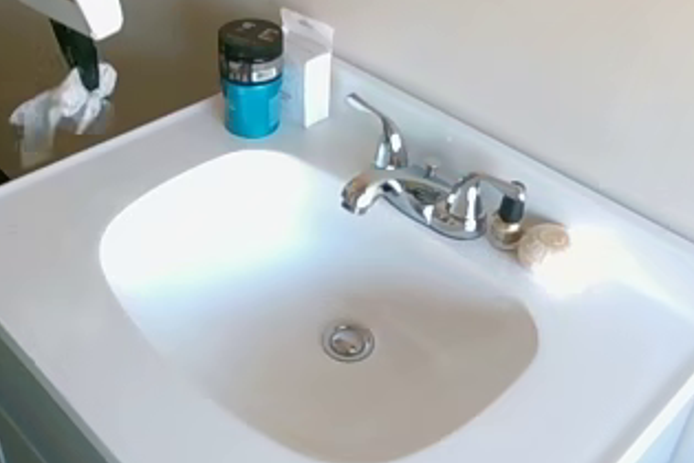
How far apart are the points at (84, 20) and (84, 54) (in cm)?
10.5
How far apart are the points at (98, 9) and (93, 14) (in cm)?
0.7
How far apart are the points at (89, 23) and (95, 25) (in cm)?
0.7
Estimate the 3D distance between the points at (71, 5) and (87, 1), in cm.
3.6
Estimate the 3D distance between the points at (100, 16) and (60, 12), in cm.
7.3
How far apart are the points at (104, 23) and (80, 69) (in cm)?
12.1
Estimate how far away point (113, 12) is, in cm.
92.4
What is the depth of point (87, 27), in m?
0.922
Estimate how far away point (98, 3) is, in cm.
90.9
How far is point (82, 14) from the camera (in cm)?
90.6
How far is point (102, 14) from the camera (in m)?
0.916
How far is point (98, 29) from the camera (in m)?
0.918
